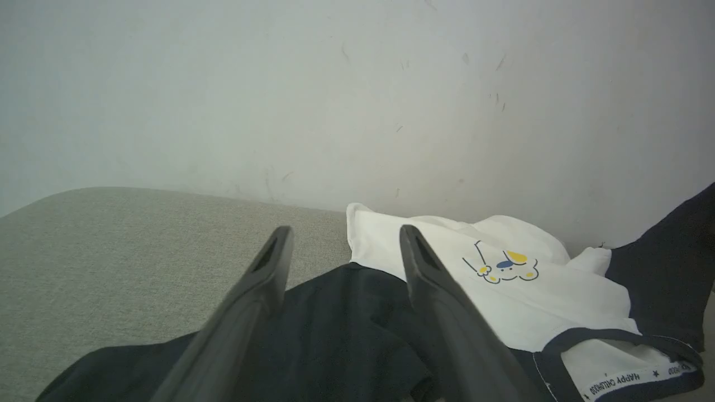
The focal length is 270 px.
Between the spot at pixel [450, 42] and the spot at pixel [351, 340], which is further from where the shot was taken? Answer in JSON. Answer: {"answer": "spot at pixel [450, 42]"}
What is the distance between the pale wall at [334, 84] and the spot at pixel [450, 42], measured point to point, in cm? Answer in JSON. Answer: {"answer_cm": 19.9}
Tell me the distance from the camera to the pale wall at [334, 84]. I need it in cm. Answer in JSON. Answer: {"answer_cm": 46.3}
Estimate how far the spot at pixel [632, 85] lies from the spot at pixel [383, 152] in the physical scene. I need it in cm. Answer in JSON. Answer: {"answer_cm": 47.5}
Range to the spot at pixel [394, 163], in cm? Answer in JSON. Answer: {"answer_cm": 53.0}
For this image, determine the depth of the spot at pixel [457, 43]. I need it in cm. Answer in JSON. Answer: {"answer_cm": 44.1}
What's the distance from my viewpoint to the spot at pixel [383, 152], in cm? Answer in JSON. Answer: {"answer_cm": 51.9}
How far would I have to move to get from the spot at pixel [340, 56] to the spot at pixel [351, 340] in a straight line, in cm? Answer in JSON. Answer: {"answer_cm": 41.1}
